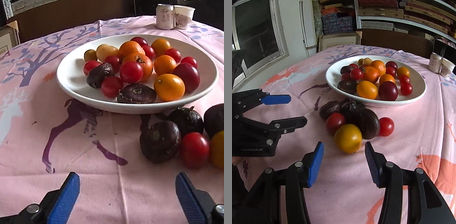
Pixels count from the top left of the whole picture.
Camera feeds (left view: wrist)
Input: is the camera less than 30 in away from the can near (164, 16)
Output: Yes.
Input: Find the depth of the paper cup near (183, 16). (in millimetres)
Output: Somewhere near 486 mm.
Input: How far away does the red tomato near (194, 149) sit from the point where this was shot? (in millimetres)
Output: Its depth is about 135 mm.
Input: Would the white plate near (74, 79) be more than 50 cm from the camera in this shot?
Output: No.
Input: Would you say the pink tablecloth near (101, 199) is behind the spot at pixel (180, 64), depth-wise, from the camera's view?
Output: No.
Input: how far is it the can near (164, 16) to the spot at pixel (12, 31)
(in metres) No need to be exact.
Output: About 1.05 m apart.
